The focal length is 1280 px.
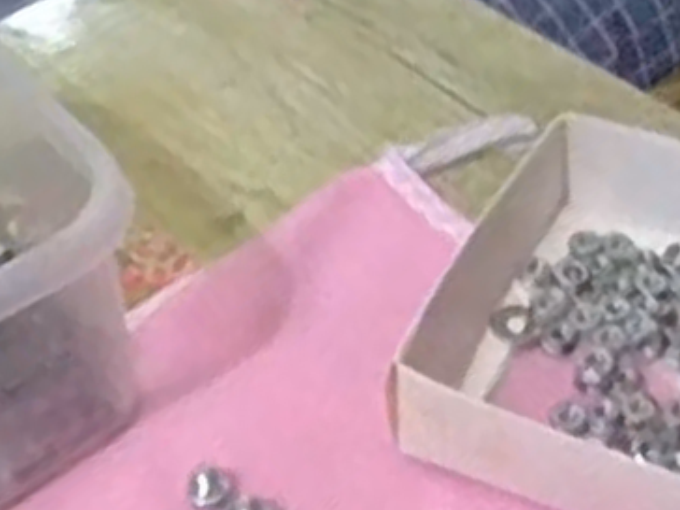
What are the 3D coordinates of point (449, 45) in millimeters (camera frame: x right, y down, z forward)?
(47, -89, 553)

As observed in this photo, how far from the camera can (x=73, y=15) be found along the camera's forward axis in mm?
586

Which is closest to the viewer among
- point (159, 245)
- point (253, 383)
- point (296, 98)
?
point (253, 383)

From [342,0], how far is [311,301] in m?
0.193

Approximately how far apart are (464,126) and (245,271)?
110 mm

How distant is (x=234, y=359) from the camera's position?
0.422m

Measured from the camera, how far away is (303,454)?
15.50 inches

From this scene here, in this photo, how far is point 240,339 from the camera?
42.8 cm

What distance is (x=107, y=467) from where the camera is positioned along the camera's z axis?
395 millimetres

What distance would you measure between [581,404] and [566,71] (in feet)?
0.620

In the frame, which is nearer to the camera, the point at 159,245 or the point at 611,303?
the point at 611,303

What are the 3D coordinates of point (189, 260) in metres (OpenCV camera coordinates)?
(-0.052, 0.002, 0.464)

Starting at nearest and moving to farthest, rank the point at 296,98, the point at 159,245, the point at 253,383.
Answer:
the point at 253,383 → the point at 159,245 → the point at 296,98

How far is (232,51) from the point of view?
1.833ft

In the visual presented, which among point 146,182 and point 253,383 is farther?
point 146,182

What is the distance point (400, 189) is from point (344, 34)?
121 mm

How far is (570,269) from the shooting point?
0.437 m

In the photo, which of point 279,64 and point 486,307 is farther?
point 279,64

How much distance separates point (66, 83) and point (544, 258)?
220 mm

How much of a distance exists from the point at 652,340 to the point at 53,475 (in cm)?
19.0

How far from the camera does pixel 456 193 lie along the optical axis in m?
0.477

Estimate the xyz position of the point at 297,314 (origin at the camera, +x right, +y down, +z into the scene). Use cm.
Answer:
(-1.4, 2.0, 43.5)

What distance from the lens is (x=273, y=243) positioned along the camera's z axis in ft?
1.492
